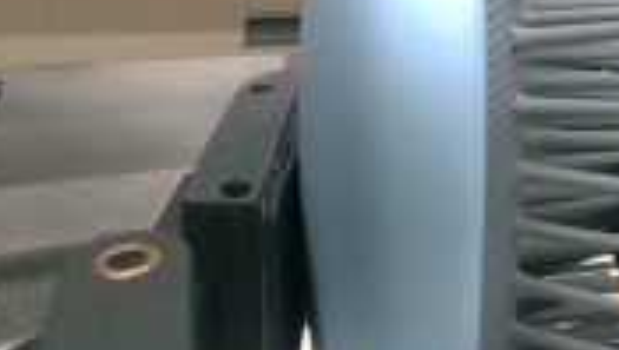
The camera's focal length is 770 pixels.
Could you check which is nearer to the camera, the hairbrush located at <419, 121> or the spot at pixel <83, 206>?
Answer: hairbrush located at <419, 121>
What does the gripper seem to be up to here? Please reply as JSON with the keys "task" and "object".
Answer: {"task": "gripping or handling an object", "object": "light blue brush with grey bristles"}
How long would a straight line from the spot at pixel <235, 312> to the spot at pixel <496, 330> be in cm? Number only.
Answer: 2.7
Please determine how far apart the hairbrush located at <419, 121> and the spot at pixel <22, 242> are. Give it in cm. Number only.
Answer: 148.0
So how far away from us is the spot at pixel <22, 242> in this picture in cm? Number only.
Answer: 145.3
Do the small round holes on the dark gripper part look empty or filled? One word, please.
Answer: Empty
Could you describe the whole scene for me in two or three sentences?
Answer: A smooth, light blue brush with a textured grey base and many grey bristles fills the right side of this close-up. To its left is a dark gripper part with small round holes and a copper-coloured ring. Behind them are blurry grey surfaces and a beige area along the top.
